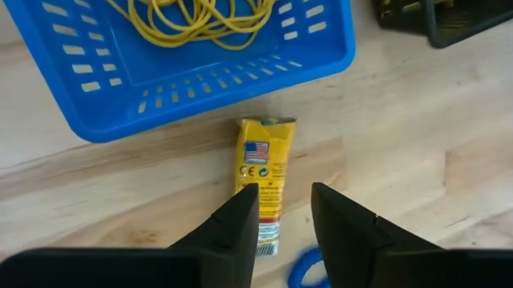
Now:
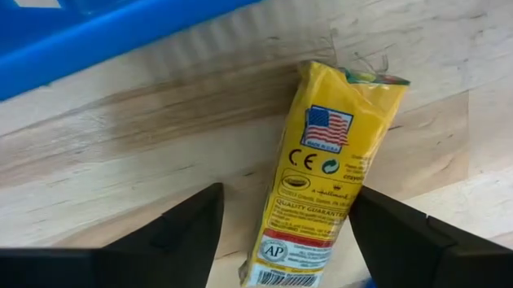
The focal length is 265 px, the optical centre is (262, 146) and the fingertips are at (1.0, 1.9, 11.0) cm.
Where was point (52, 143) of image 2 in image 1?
[87, 160]
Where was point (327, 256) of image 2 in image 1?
[277, 229]
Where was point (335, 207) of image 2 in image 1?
[272, 195]
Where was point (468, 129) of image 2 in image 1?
[345, 157]
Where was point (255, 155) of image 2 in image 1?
[217, 171]
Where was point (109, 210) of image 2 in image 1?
[118, 207]
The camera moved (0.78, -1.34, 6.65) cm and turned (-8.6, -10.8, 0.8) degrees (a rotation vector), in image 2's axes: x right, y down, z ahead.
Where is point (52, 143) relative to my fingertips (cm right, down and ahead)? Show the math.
Same point in image 1: (87, 160)
Lens distortion: small
With the camera's turn undone = (87, 160) rotated by (8.6, 10.8, -0.8) degrees = (151, 122)
Shift in x = 151 − 52 = 99 px
Pixels from centre = 151 − 262 = -111 px
Depth = (focal length × move right − pixels from centre × move ahead) ÷ shift = (265 × 0.78 − (-111) × 6.65) ÷ 99 = (206.7 − (-738.15)) ÷ 99 = 944.85 ÷ 99 = 9.5 cm
Right of the camera = (x − centre x) × depth ÷ focal length = (52 − 262) × 9.5 ÷ 265 = -7.5 cm
Down from the camera = (y − centre y) × depth ÷ focal length = (143 − 146) × 9.5 ÷ 265 = -0.1 cm
From the fingertips = (right, down, depth) − fingertips = (-7.5, -0.1, 9.5) − (1.0, 1.9, 11.0) = (-8.5, -2.0, -1.5) cm
If I closed now, would that point be between the fingertips? no
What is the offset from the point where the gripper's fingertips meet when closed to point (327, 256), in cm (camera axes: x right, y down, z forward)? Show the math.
Same point in image 1: (277, 229)
Lens distortion: small
With the camera's turn undone = (277, 229) rotated by (8.6, 10.8, -0.8) degrees = (328, 188)
Shift in y = 188 − 256 = -68 px
Pixels from centre = 188 − 146 = 42 px
Depth = (focal length × move down − pixels from centre × move ahead) ÷ shift = (265 × (-1.34) − 42 × 6.65) ÷ (-68) = (-355.1 − 279.3) ÷ (-68) = -634.4 ÷ (-68) = 9.3 cm
Right of the camera = (x − centre x) × depth ÷ focal length = (327 − 262) × 9.3 ÷ 265 = 2.3 cm
Down from the camera = (y − centre y) × depth ÷ focal length = (256 − 146) × 9.3 ÷ 265 = 3.9 cm
From the fingertips = (right, down, depth) − fingertips = (2.3, 3.9, 9.3) − (1.0, 1.9, 11.0) = (1.3, 2.0, -1.7) cm
If I closed now, would that point be between the fingertips? maybe
